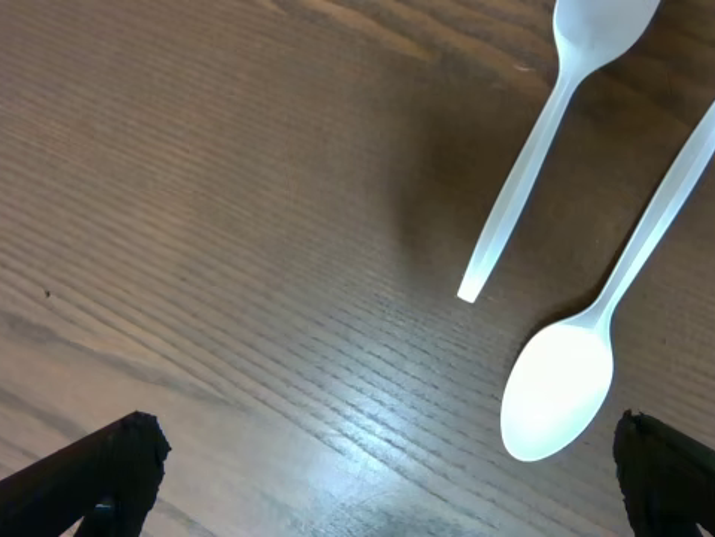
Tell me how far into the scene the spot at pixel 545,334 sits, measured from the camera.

Roughly 19.5 cm from the viewpoint.

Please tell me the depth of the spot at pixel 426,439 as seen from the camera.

About 21.5 cm.

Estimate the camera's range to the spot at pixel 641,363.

19.3 cm.

